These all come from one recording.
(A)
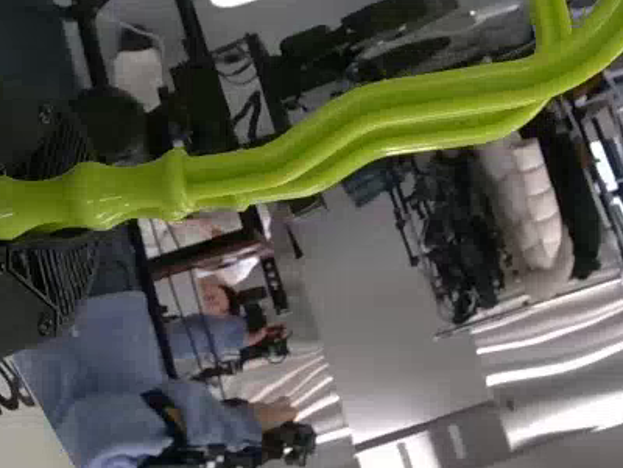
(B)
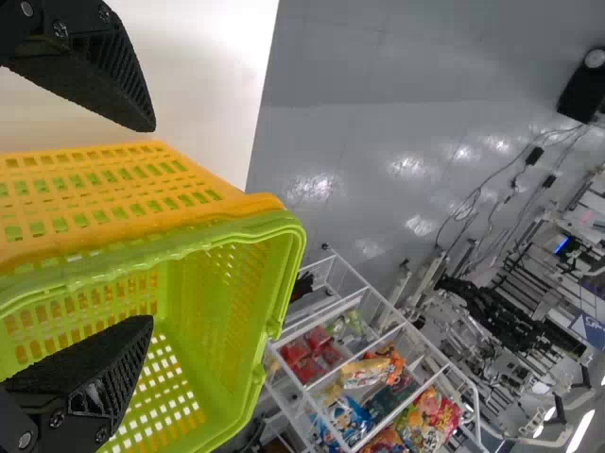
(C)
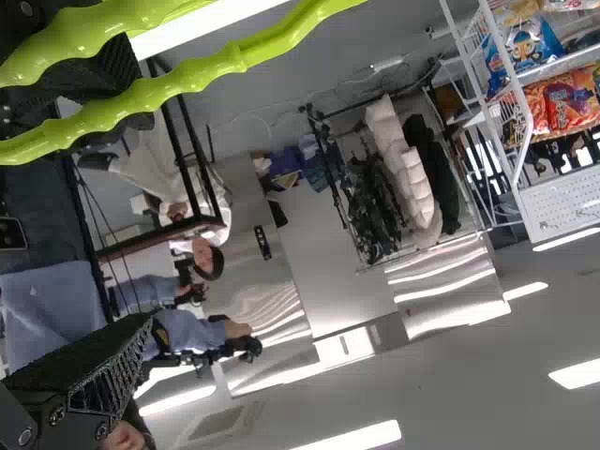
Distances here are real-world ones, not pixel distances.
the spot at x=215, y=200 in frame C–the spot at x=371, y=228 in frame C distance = 1.58 m
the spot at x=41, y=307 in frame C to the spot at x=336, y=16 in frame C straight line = 2.11 m
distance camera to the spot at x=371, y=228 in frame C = 3.15 m
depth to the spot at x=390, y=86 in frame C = 3.35 m
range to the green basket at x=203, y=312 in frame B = 0.45 m
